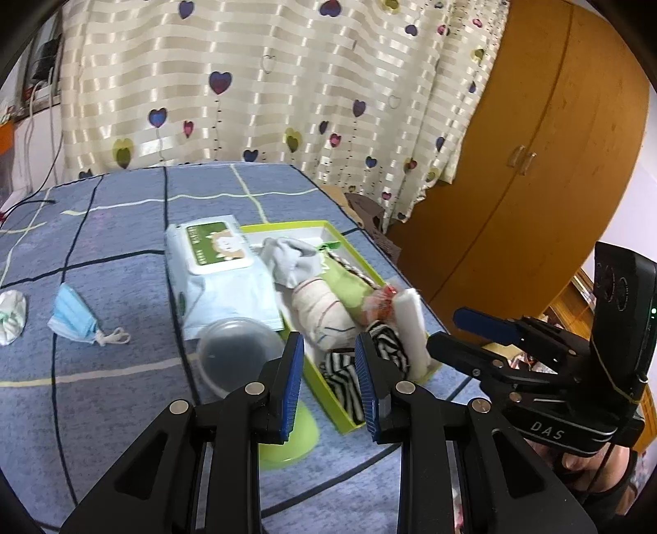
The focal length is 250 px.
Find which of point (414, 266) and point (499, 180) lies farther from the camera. point (414, 266)
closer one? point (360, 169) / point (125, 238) point (125, 238)
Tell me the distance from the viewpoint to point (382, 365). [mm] 94
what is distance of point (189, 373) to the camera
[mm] 199
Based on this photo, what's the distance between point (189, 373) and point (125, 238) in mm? 237
